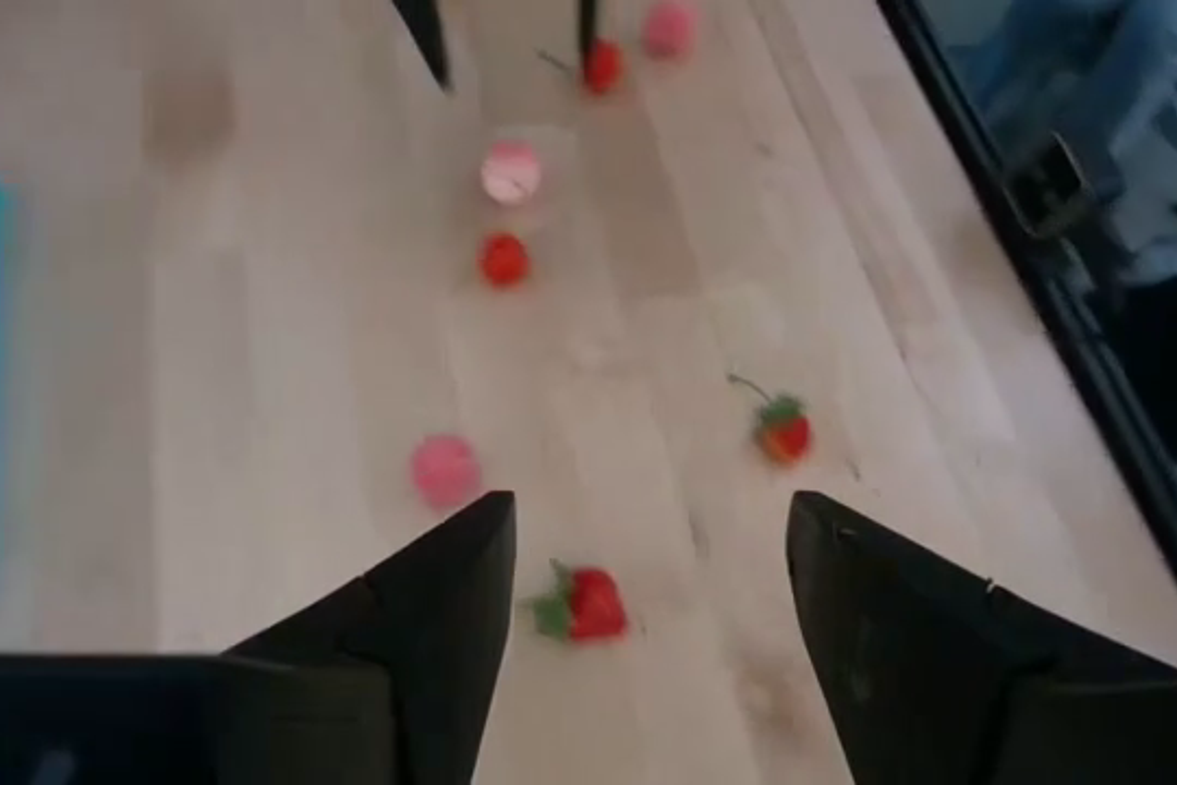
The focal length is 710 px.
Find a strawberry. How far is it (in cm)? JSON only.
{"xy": [580, 613], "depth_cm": 29.1}
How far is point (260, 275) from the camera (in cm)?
36.3
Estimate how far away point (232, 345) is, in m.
0.347
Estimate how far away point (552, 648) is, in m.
0.308
